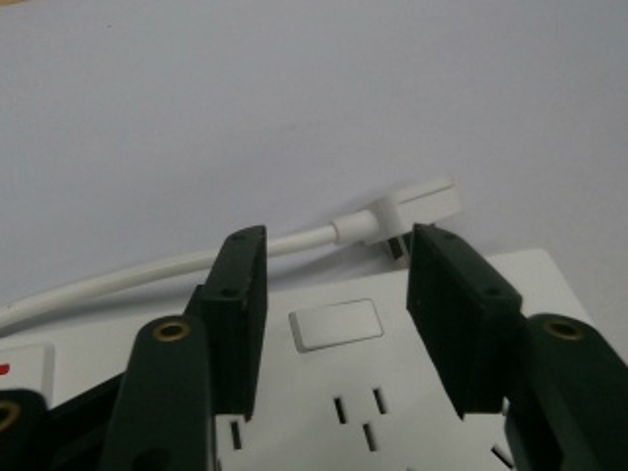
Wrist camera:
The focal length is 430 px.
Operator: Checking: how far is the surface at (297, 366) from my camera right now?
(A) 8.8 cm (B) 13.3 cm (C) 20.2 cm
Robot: (B)
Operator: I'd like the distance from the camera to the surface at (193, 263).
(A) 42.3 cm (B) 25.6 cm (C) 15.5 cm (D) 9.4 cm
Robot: (C)
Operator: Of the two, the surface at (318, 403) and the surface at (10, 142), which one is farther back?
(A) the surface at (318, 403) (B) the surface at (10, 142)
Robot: (B)
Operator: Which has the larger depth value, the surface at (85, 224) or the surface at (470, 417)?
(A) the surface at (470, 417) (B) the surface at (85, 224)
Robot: (B)
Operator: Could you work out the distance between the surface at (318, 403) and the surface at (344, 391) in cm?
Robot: 0.9 cm
